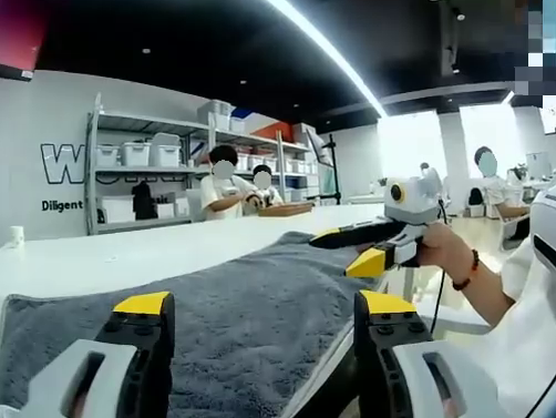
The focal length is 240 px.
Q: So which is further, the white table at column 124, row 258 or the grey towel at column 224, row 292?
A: The white table.
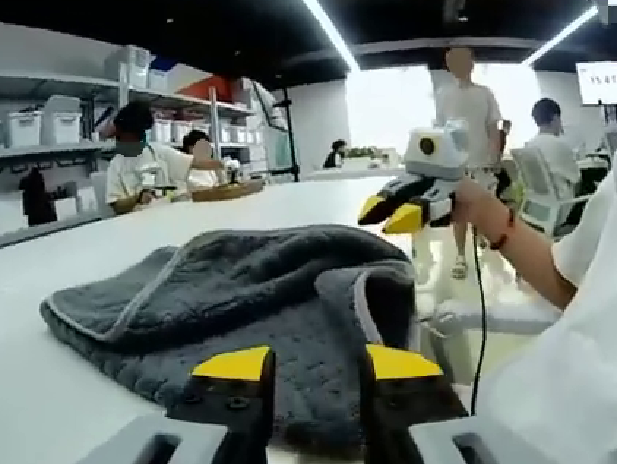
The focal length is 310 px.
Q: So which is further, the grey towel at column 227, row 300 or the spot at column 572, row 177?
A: The spot at column 572, row 177.
